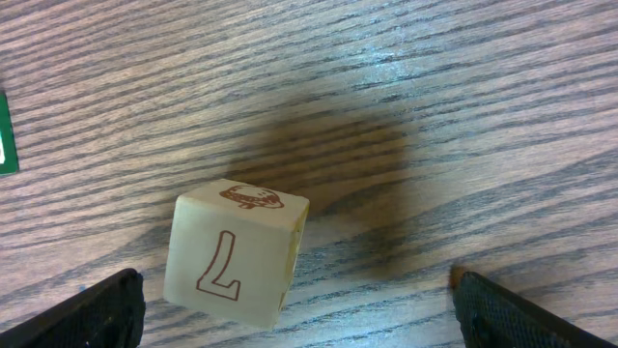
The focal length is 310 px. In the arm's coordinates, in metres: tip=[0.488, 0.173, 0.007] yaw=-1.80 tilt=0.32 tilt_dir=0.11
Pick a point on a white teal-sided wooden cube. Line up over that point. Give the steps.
White teal-sided wooden cube: pixel (238, 220)
Spot straight below the gripper: (309, 271)
Error right in the image ~ -0.014 m
Error up in the image ~ 0.025 m
Image right, in the arm's axes = (cos(yaw), sin(yaw)) = (cos(-1.80), sin(-1.80)) = (-0.227, -0.974)
Image up, in the arm's axes = (-sin(yaw), cos(yaw)) = (0.974, -0.227)
Move = error right * image right + error up * image up = -0.014 * (-0.227, -0.974) + 0.025 * (0.974, -0.227) = (0.028, 0.008) m
New position = tip + move = (0.488, 0.173) + (0.028, 0.008) = (0.516, 0.181) m
Distance to move = sqrt(0.028**2 + 0.008**2) = 0.029 m
Lined up to begin with (within 0.02 m)? 0.029 >= 0.02, so no
